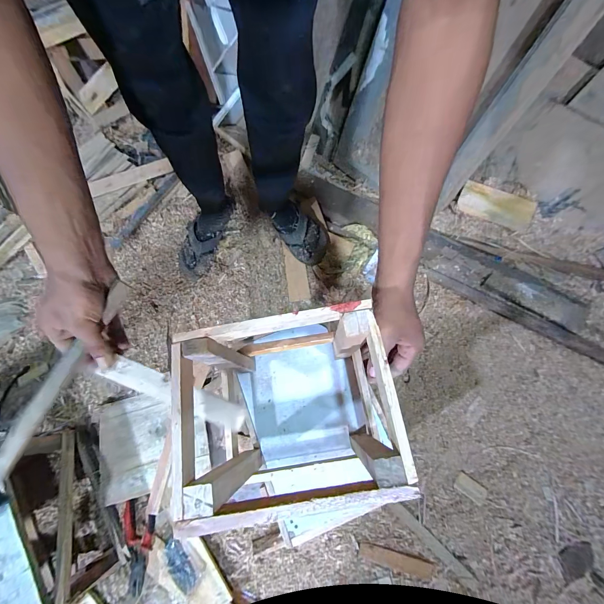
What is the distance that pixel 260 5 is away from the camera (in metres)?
0.403

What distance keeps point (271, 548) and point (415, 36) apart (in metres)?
0.841

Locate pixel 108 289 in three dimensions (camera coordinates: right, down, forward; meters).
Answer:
(-0.224, -0.015, 0.342)

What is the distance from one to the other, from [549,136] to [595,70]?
16.0 cm

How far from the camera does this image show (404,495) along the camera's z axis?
0.234 m

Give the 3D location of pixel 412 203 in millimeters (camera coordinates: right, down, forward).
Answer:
(110, -98, 294)

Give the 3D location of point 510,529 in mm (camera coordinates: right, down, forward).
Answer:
(442, 483, 628)

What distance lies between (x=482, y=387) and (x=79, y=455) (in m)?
0.960

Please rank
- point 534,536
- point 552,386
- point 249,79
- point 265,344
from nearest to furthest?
point 265,344 → point 249,79 → point 534,536 → point 552,386

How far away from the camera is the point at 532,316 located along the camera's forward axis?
746 millimetres

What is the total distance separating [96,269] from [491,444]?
33.75 inches

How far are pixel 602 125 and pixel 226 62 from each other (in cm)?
103.9

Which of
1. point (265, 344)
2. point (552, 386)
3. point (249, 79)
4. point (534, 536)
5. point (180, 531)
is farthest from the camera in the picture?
point (552, 386)

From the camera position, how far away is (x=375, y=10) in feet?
2.113

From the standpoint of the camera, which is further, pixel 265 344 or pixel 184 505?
pixel 265 344

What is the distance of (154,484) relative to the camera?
0.644 m

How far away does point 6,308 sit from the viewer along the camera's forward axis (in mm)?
808

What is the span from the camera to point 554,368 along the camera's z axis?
71.9 cm

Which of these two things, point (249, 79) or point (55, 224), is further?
point (249, 79)

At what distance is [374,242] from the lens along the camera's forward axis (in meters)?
0.841

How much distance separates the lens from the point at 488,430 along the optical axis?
0.710 m

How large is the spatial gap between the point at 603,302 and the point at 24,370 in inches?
58.71

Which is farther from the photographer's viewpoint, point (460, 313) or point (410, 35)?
point (460, 313)
